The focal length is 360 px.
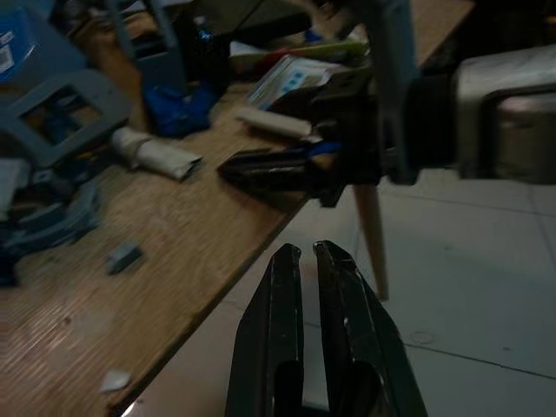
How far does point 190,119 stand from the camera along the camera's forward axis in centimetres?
28.0

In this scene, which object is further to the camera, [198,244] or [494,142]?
[198,244]

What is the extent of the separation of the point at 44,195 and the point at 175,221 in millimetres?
79

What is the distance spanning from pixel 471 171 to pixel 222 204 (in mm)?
143

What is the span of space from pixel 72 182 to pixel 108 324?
4.28 inches

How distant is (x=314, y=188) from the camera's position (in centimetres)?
20.2

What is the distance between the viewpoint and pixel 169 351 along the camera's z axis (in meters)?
0.162

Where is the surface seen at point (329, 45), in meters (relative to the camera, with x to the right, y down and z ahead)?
(0.047, -0.161, 0.349)

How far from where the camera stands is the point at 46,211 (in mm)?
198

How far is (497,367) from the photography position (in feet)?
2.694

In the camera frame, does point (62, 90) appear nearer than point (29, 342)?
No

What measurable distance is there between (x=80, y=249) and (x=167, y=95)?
150 millimetres

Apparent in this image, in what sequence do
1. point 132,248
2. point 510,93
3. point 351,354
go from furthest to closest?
point 132,248 → point 510,93 → point 351,354

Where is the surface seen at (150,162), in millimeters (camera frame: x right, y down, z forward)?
(-90, -32, 243)

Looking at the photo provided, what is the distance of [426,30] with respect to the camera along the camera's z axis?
41.6 centimetres

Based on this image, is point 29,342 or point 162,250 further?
point 162,250

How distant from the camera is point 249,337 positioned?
0.240 feet

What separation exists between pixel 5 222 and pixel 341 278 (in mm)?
205

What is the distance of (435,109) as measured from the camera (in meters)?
0.175

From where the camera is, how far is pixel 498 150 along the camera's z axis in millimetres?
167

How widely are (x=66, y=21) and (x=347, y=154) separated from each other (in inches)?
10.60

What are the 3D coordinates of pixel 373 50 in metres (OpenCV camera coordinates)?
(0.042, -0.072, 0.162)

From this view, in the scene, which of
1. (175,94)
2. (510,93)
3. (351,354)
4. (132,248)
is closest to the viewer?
(351,354)
